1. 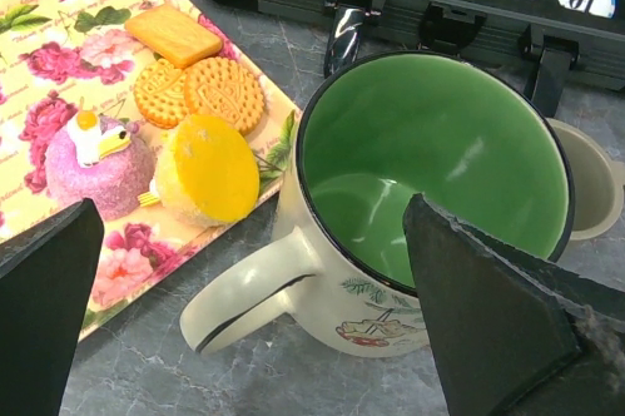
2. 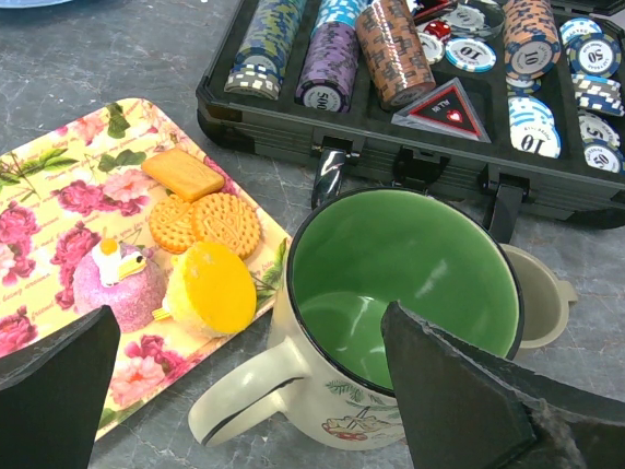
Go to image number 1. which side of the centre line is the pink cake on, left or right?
Left
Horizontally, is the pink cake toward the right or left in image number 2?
Left
